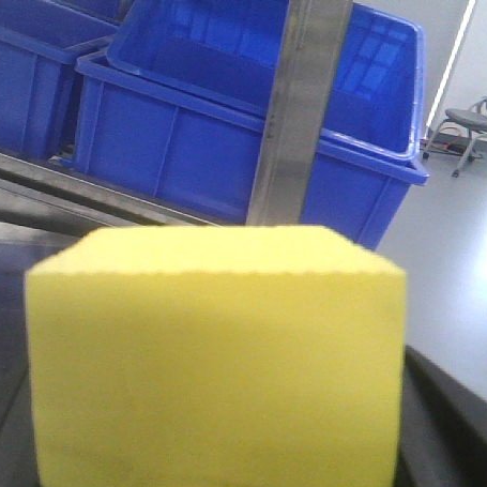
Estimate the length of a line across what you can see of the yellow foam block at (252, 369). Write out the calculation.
Physical span ~ 5.6 cm
Opposite edges: (30, 369), (401, 369)
Apparent span = 401 - 30 = 371 px
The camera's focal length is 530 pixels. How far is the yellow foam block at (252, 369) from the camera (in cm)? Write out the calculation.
Depth = focal length * physical span / apparent span = 530 * 5.6 / 371 = 8.0 cm
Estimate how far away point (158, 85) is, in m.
0.64
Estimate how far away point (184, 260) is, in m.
0.08
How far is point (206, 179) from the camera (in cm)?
69.0
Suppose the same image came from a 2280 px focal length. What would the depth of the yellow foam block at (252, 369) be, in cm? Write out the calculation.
Depth = focal length * physical span / apparent span = 2280 * 5.6 / 371 = 34.4 cm
